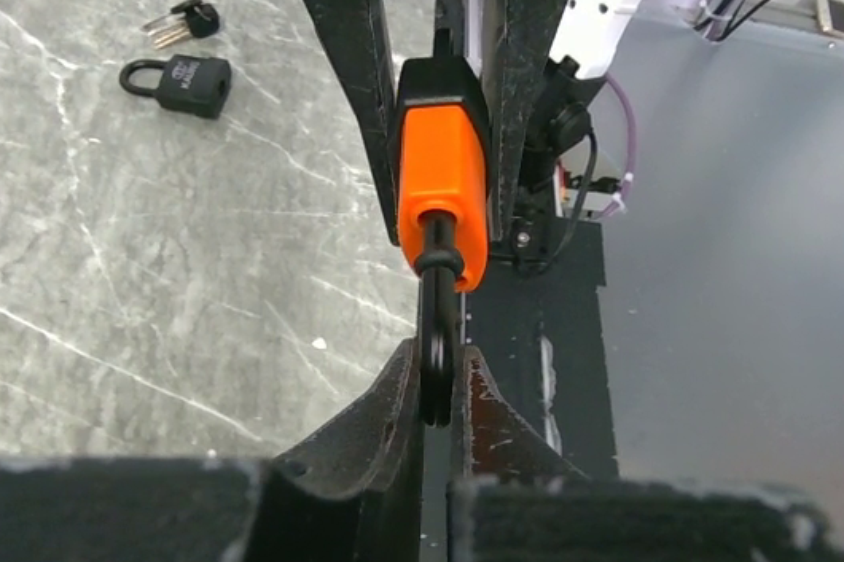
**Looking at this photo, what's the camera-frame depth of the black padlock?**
Roughly 0.531 metres from the viewpoint.

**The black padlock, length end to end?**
About 0.096 metres, I think.

